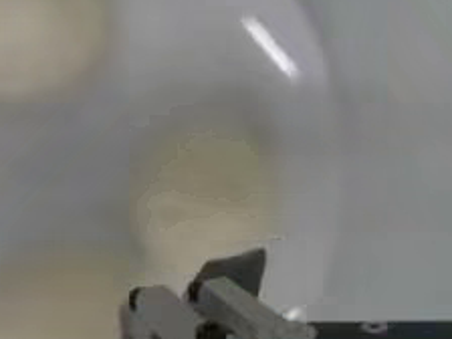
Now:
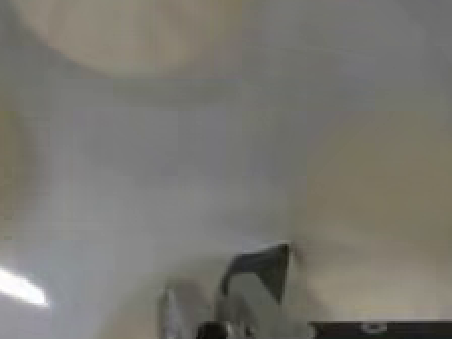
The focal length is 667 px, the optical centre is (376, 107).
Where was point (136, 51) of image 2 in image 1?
[13, 78]
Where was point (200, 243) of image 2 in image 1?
[61, 221]
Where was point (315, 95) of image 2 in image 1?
[146, 113]
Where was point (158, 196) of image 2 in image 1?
[29, 186]
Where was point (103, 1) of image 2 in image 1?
out of view
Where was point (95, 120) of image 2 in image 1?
out of view
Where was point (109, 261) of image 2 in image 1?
out of view
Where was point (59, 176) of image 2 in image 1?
out of view
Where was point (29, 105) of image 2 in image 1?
out of view
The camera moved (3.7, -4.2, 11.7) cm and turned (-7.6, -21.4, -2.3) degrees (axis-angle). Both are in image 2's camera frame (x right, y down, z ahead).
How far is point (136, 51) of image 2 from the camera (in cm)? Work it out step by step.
Match in image 1: (13, 78)
Lens distortion: small
Without the rotation = (13, 78) rotated by (7.6, 21.4, 2.3) degrees = (292, -12)
Parallax in x = 292 - 136 = 156 px
Pixels from centre = 292 - 376 = -84 px
Depth = (focal length * move right - pixels from centre * move ahead) / parallax = (667 * 3.7 - (-84) * 11.7) / 156 = (2467.9 - (-982.8)) / 156 = 3450.7 / 156 = 22.1 cm
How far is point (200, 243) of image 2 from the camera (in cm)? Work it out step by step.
Match in image 1: (61, 221)
Lens distortion: small
Without the rotation = (61, 221) rotated by (7.6, 21.4, 2.3) degrees = (331, 117)
Parallax in x = 331 - 200 = 131 px
Pixels from centre = 331 - 376 = -45 px
Depth = (focal length * move right - pixels from centre * move ahead) / parallax = (667 * 3.7 - (-45) * 11.7) / 131 = (2467.9 - (-526.5)) / 131 = 2994.4 / 131 = 22.9 cm
